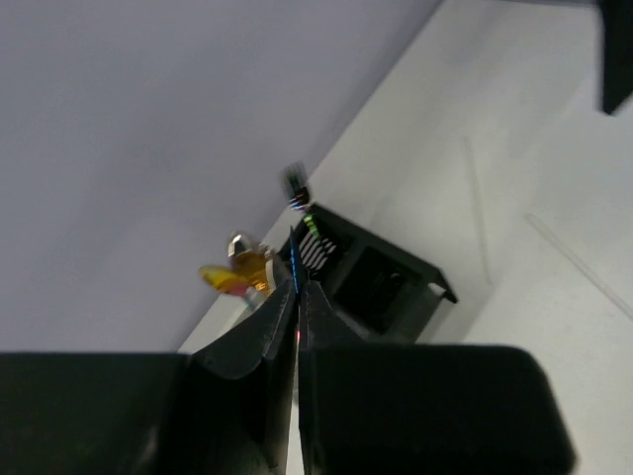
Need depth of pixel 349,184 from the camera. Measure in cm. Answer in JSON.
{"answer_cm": 65.3}

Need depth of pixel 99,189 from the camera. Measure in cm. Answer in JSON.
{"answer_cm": 47.9}

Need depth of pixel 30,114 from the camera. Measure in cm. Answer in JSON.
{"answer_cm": 39.6}

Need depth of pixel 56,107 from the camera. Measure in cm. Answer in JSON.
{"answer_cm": 40.9}

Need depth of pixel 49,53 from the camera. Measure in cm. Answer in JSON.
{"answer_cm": 38.4}

